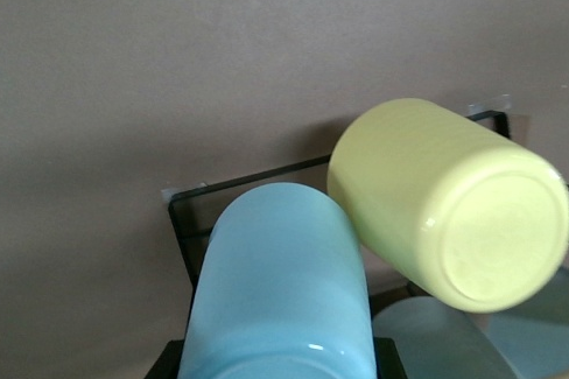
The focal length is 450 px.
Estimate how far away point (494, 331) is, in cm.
23.1
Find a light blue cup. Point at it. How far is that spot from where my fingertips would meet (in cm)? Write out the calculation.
Where the fingertips would meet: at (281, 359), depth ≈ 16.4 cm
Light blue cup: at (276, 378), depth ≈ 11.5 cm
Ahead = object depth − fingertip depth = 11.5 − 16.4 = -4.9 cm
Right of the fingertips ≈ 0.2 cm
Down from the fingertips ≈ -1.4 cm
Straight-line distance = √(ahead² + right² + down²) = √((-4.9)² + 0.2² + (-1.4)²) = 5.1 cm
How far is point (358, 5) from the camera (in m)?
0.281
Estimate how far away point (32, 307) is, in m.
0.284
